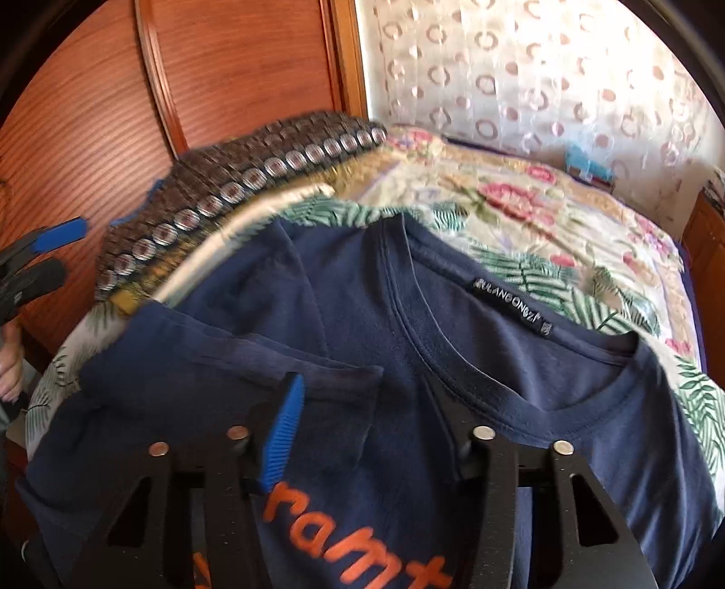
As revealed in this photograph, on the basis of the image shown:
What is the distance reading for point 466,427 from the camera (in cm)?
7.8

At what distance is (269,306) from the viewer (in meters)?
0.16

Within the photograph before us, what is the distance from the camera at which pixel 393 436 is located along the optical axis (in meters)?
0.11

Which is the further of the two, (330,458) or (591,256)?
(591,256)

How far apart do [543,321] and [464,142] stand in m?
1.22

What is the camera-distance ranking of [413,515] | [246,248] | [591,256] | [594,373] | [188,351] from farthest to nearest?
1. [591,256]
2. [246,248]
3. [188,351]
4. [594,373]
5. [413,515]

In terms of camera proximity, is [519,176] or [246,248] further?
[519,176]

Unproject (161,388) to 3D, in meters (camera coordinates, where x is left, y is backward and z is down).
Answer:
(0.121, -0.132, 0.048)

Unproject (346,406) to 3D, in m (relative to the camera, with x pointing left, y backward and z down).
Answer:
(0.007, -0.125, 0.046)

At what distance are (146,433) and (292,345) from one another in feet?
0.35

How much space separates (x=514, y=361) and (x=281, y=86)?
1.02 metres

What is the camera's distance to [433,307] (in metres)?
0.16

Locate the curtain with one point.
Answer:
(521, 68)

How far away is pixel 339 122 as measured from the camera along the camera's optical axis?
23.3 cm

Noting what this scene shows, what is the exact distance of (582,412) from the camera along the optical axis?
0.334ft

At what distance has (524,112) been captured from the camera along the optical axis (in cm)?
113.1

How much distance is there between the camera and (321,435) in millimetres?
115
